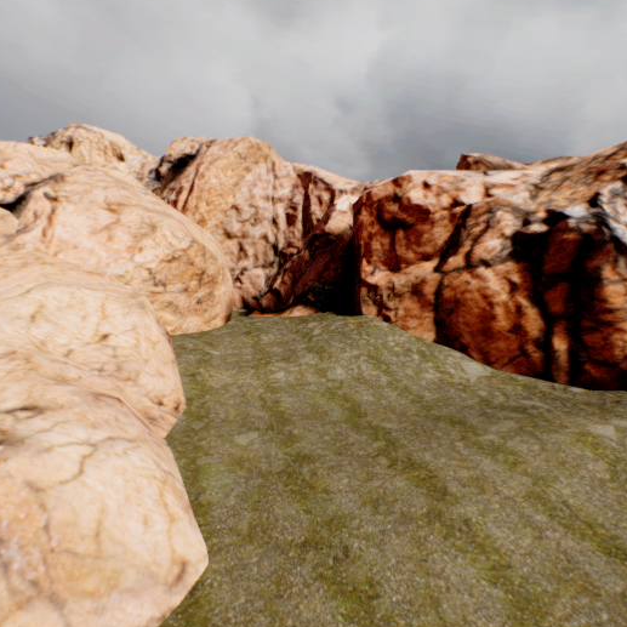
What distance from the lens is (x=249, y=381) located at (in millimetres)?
18493

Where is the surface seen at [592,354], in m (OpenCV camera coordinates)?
(13.88, 2.07, 19.02)

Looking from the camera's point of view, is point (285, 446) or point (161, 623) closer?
point (161, 623)

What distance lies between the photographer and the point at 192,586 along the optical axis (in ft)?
24.6

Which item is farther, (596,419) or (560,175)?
(560,175)

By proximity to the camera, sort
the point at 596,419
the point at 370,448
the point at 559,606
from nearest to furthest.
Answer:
the point at 559,606 → the point at 370,448 → the point at 596,419

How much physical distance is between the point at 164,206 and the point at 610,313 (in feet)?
101

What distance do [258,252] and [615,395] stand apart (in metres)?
47.5

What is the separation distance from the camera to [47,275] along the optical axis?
1652cm

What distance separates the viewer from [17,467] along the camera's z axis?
23.7ft

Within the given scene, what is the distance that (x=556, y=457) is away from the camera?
12000 mm

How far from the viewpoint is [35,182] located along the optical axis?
26085mm

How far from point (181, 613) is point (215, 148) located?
74.1m

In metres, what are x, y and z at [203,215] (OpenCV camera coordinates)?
(-17.35, -15.39, 62.23)

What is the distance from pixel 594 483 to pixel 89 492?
1319cm

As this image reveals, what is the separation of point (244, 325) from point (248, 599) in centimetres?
2198

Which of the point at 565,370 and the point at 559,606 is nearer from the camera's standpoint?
the point at 559,606

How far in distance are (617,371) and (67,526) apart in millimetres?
22203

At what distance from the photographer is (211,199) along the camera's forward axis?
62455 millimetres

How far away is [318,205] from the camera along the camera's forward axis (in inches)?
2051

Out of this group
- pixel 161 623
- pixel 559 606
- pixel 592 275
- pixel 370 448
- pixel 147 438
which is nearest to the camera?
pixel 161 623

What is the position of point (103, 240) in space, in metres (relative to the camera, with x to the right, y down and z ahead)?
(-12.92, -4.45, 24.36)

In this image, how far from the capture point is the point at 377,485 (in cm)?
1064
